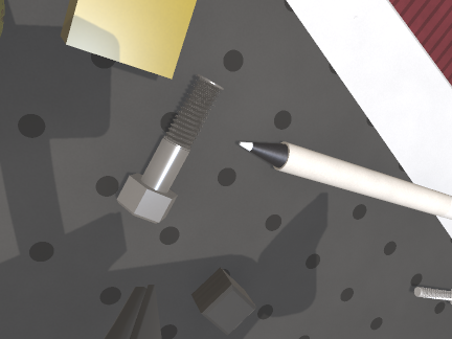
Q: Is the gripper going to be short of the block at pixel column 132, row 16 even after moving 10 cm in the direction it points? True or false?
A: False
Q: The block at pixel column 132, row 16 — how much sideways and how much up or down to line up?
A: 6.0 cm to the left, then 6.3 cm up
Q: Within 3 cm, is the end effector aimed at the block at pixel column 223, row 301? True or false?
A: False
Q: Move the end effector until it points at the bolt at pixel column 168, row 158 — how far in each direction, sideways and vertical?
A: 5.7 cm to the left, then 0.9 cm up
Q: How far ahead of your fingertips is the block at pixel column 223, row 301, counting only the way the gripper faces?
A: 7.4 cm
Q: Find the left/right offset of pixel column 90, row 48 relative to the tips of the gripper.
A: 7.2 cm to the left
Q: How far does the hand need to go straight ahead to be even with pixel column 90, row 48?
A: 5.2 cm
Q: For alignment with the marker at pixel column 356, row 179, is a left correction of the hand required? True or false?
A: False
